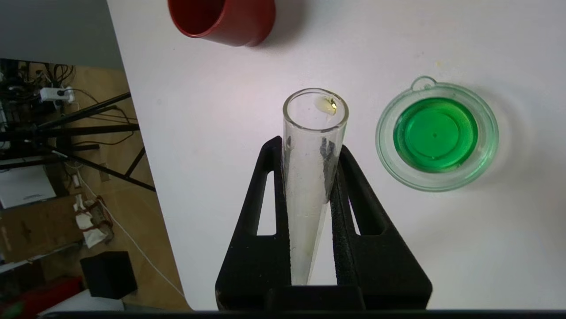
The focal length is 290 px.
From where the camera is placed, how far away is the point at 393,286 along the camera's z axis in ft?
0.220

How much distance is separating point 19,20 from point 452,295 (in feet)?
2.775

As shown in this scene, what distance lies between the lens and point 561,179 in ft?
0.745

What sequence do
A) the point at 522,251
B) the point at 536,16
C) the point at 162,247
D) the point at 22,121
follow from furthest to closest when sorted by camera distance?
the point at 22,121, the point at 162,247, the point at 522,251, the point at 536,16

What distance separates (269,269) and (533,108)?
10.63 inches

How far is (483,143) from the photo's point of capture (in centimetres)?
24.7

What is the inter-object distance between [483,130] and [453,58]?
69 mm

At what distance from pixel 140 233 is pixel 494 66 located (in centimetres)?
209.3

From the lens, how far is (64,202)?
7.019ft

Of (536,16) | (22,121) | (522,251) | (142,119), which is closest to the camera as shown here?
(536,16)

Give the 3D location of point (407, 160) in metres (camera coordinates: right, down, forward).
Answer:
(0.123, 0.003, 0.277)

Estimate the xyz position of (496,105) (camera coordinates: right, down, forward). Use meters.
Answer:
(0.185, -0.044, 0.241)

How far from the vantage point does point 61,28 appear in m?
0.622

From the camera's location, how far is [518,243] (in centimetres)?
24.7

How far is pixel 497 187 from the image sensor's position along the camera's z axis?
0.249m

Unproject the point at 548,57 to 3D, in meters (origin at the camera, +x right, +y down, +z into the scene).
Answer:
(0.210, -0.078, 0.222)

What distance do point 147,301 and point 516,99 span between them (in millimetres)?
2321

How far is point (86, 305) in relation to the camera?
205.3 cm

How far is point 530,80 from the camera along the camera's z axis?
8.99 inches

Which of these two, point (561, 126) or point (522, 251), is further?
point (522, 251)

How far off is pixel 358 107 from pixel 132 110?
175.2 centimetres

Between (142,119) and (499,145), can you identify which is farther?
(142,119)

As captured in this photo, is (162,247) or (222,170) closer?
(222,170)
